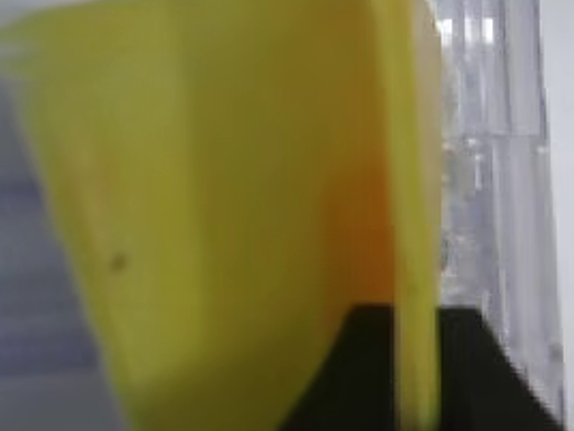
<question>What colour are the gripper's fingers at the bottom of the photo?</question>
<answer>Black</answer>
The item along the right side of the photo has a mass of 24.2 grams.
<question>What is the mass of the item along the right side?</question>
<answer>Its mass is 24.2 grams.</answer>
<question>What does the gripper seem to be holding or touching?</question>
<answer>A blurry yellow object</answer>
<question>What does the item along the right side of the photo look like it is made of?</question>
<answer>Clear plastic</answer>
<question>Which would the camera see as farther away: the spot at pixel (547, 217) or the spot at pixel (459, 350)?</question>
<answer>The spot at pixel (547, 217).</answer>
